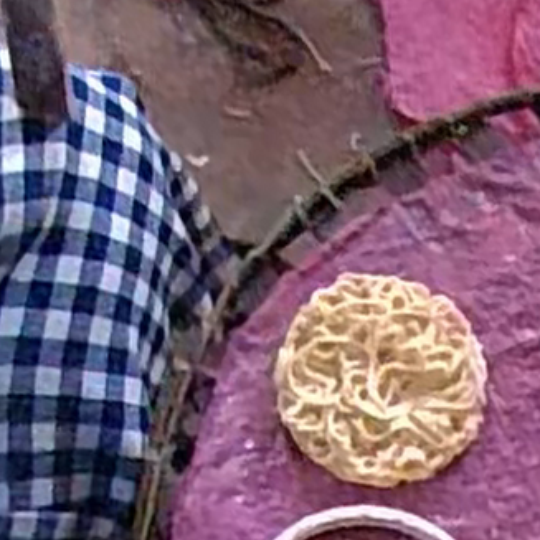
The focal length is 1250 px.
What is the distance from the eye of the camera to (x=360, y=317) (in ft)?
1.54

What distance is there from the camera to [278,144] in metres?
0.77

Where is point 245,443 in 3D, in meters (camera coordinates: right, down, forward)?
(-0.009, 0.063, 0.459)

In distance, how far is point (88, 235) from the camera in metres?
0.53

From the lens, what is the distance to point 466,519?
0.45 metres

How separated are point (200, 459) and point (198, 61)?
401mm

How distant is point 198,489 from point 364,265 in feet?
0.35

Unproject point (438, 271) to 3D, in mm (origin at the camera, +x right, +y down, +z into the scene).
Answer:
(66, 1, 487)

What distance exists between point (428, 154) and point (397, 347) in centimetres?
9.3

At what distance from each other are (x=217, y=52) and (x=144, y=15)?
5.4 cm

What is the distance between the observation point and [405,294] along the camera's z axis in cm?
47.6

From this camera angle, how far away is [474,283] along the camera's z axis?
487 mm

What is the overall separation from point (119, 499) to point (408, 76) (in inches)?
15.11

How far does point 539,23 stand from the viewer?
794mm

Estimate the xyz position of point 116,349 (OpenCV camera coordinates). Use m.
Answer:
(-0.064, 0.033, 0.525)

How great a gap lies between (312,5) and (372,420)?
1.416ft

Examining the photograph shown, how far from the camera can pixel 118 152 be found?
0.55 meters

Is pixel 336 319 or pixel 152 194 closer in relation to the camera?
pixel 336 319

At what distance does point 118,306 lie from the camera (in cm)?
53.0
